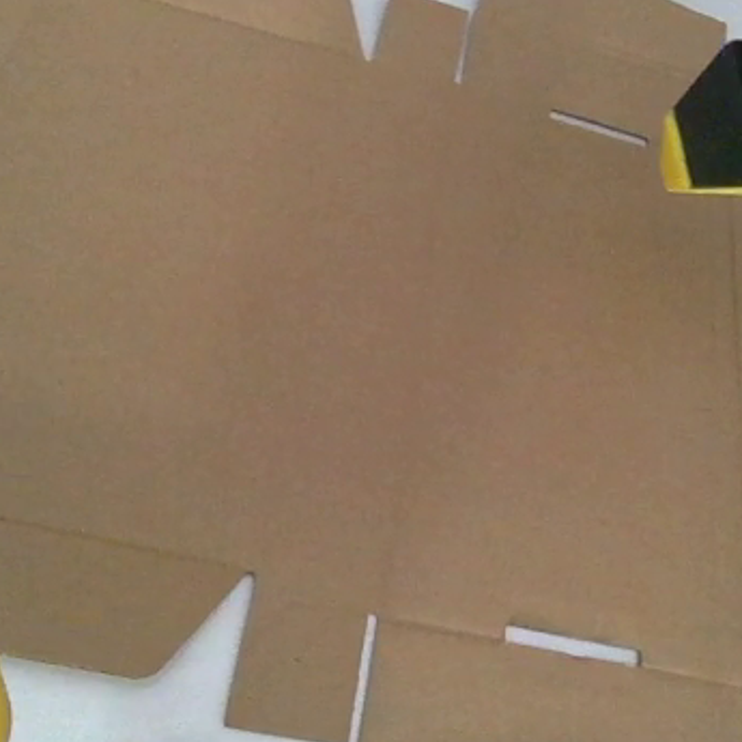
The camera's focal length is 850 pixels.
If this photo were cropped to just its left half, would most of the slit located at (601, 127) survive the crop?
No
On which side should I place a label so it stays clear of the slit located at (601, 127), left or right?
Left
